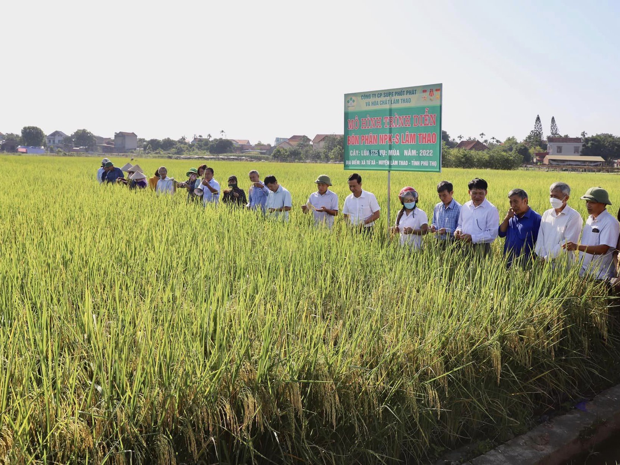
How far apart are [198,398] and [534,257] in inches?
139

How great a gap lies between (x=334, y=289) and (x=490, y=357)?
1042 mm

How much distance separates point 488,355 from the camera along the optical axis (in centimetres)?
289

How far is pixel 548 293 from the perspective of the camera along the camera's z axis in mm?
3618

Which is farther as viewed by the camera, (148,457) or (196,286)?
(196,286)

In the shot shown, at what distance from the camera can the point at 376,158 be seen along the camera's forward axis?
231 inches

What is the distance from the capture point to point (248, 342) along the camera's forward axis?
2174 millimetres

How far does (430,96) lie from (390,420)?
371 cm

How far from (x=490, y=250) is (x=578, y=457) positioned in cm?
213

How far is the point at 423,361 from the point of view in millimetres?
2584

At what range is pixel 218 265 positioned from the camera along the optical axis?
3.83 meters

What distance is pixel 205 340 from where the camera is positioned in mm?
2275

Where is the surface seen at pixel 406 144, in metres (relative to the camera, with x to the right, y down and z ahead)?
(1.04, -0.94, 5.52)

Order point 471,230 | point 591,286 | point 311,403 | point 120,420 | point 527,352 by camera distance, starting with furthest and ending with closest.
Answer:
point 471,230 > point 591,286 > point 527,352 > point 311,403 > point 120,420

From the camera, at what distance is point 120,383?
6.36 ft

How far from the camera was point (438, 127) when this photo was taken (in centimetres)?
514

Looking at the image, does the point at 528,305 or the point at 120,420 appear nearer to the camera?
the point at 120,420

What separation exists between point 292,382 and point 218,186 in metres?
6.75

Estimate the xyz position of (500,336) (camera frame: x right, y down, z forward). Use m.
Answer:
(1.10, 0.60, 2.95)

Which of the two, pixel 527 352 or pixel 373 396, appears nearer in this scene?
pixel 373 396

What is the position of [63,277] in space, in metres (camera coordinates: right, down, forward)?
(-1.58, 0.29, 3.32)

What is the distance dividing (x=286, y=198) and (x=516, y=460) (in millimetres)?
4744

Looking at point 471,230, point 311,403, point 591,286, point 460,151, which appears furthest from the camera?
point 460,151
